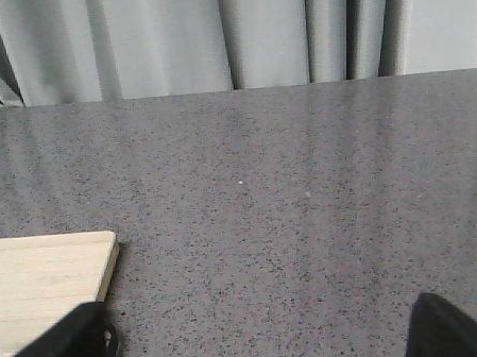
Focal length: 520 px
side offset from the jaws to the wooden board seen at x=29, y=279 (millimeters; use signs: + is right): -176
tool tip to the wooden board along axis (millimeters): 260
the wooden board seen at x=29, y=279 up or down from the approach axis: down
